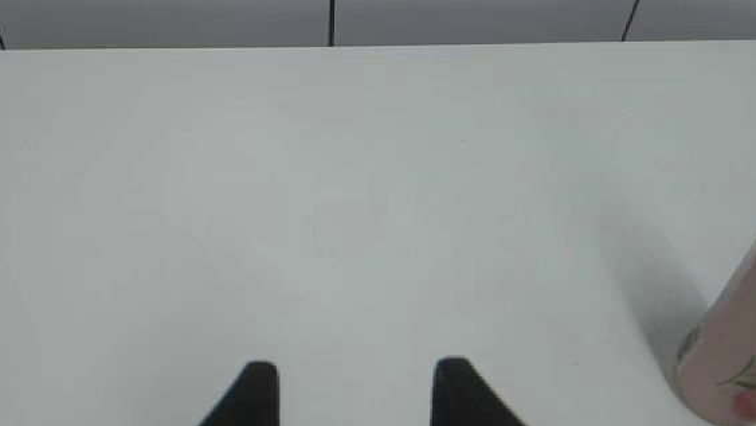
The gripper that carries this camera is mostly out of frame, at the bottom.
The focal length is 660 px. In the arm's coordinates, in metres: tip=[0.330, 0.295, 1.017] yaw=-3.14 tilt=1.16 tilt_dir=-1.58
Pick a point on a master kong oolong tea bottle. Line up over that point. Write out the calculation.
Master kong oolong tea bottle: at (731, 364)
Where the gripper would land: below the image
Error right in the image ~ 0.226 m
Error up in the image ~ 0.157 m
Image right, in the arm's axes = (cos(yaw), sin(yaw)) = (cos(-3.14), sin(-3.14)) = (-1.000, -0.002)
Image up, in the arm's axes = (-sin(yaw), cos(yaw)) = (0.002, -1.000)
Move = error right * image right + error up * image up = 0.226 * (-1.000, -0.002) + 0.157 * (0.002, -1.000) = (-0.226, -0.157) m
Target = tip + move = (0.330, 0.295) + (-0.226, -0.157) = (0.104, 0.138) m
Distance to move = sqrt((-0.226)**2 + (-0.157)**2) = 0.275 m
Already lined up (within 0.02 m)? 0.275 >= 0.02, so no
